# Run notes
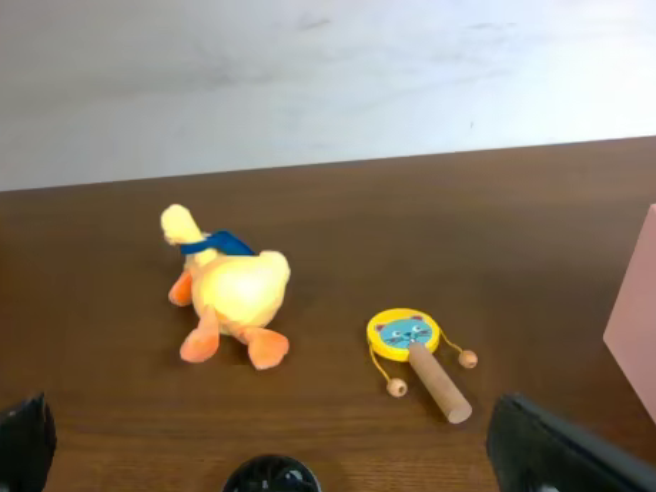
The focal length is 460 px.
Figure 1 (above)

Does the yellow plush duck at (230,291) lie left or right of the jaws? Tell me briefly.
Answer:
Going by the photo, left.
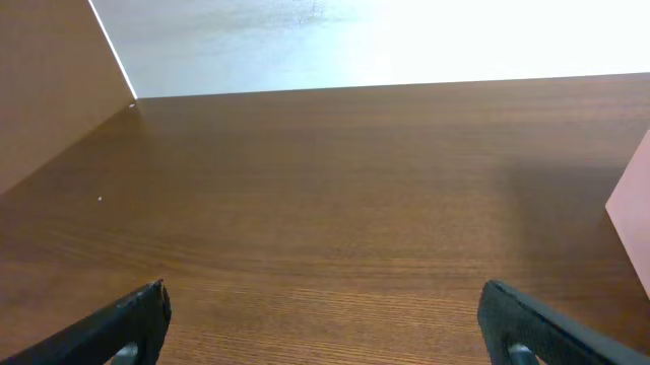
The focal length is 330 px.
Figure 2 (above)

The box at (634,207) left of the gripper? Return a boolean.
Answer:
False
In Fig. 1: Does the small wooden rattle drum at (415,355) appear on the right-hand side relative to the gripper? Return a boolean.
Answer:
True
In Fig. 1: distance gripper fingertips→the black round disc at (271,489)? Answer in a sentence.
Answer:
I estimate 6 in.
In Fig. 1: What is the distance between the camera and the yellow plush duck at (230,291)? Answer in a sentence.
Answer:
It's roughly 13 in from the lens.
